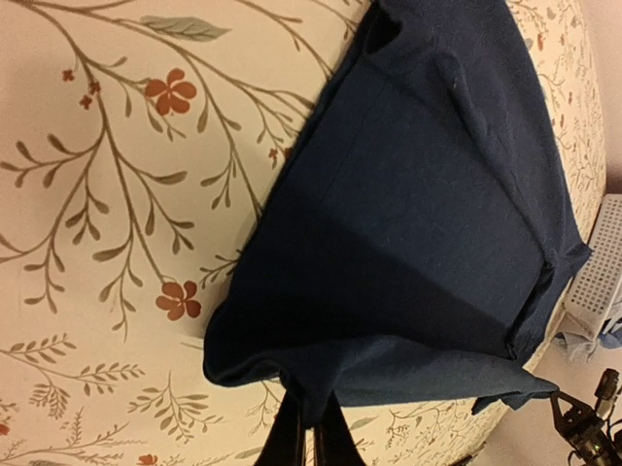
Query: Work out how far point (195,327) is from the camera's viewpoint. [cm]
Result: 12.7 cm or so.
Query: Estimate the depth separation of point (460,319) relative to point (337,173). [cm]
Result: Estimated 11.3 cm.
Query: What's the camera's distance to point (249,424) (cm)?
Result: It's 16.3 cm away.
